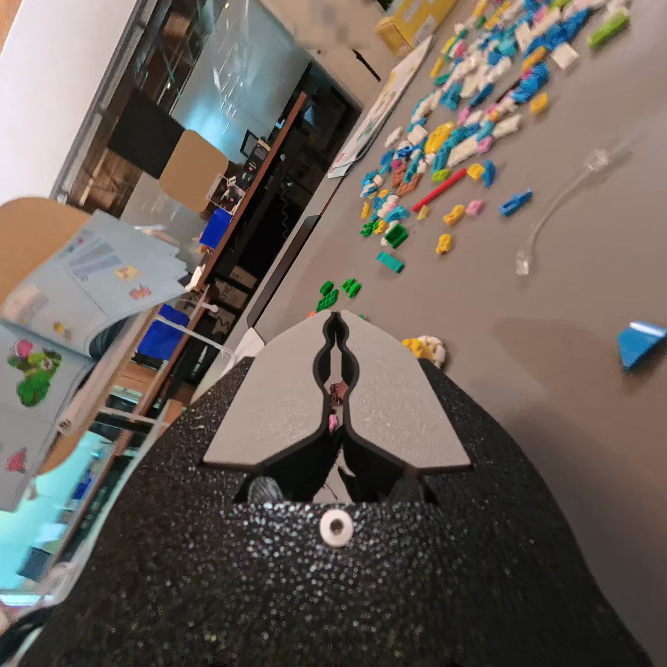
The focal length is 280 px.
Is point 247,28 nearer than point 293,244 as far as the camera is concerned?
No

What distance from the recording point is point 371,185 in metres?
0.345

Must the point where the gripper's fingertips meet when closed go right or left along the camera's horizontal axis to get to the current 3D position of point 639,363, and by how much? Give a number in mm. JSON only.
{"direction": "right", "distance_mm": 95}

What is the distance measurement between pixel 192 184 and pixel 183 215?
2412mm

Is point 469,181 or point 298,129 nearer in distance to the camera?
point 469,181

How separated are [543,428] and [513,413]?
0.011m

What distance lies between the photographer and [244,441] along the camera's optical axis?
68 mm

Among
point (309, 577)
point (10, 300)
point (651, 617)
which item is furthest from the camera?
point (10, 300)

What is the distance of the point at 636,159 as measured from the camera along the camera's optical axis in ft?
0.378

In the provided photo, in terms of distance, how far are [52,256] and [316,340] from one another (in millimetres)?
476

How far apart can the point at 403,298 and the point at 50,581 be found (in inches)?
41.57

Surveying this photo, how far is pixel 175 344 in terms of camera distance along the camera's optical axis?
1.749 m

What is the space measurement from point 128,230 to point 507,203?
49.1 cm

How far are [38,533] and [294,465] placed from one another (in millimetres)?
5511

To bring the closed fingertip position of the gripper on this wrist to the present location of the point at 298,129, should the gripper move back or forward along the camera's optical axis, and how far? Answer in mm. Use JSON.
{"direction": "forward", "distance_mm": 1413}

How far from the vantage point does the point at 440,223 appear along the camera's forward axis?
0.205 m

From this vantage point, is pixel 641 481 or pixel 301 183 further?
pixel 301 183

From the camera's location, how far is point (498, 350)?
0.415ft

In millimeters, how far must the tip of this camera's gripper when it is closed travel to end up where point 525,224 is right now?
109

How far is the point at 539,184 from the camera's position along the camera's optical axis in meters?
0.149

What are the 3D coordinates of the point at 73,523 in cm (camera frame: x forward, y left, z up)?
(201.4, 187.4, -136.4)

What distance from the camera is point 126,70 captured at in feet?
9.327

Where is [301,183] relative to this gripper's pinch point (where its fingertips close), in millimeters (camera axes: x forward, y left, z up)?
(3272, 397, 1820)

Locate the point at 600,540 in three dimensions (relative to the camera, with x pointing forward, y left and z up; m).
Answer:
(0.078, -0.075, -0.058)

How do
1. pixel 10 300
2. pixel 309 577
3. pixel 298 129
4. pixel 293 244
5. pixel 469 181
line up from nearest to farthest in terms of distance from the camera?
pixel 309 577, pixel 469 181, pixel 10 300, pixel 293 244, pixel 298 129

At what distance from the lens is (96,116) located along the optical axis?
2.872 metres

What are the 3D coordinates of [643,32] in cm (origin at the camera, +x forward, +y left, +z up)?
(13.9, -15.3, 14.9)
